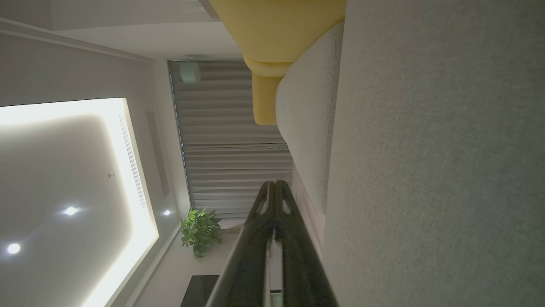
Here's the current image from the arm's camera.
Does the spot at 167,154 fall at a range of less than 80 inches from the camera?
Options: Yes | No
No
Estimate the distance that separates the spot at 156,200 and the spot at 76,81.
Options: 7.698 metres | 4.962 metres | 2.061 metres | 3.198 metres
2.061 metres
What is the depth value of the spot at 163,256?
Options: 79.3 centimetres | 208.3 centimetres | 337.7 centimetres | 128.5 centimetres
337.7 centimetres
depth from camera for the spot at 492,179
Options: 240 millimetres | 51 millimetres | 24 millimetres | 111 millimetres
111 millimetres
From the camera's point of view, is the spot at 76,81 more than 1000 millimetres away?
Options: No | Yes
Yes
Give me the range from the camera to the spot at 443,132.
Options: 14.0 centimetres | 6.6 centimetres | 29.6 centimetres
14.0 centimetres
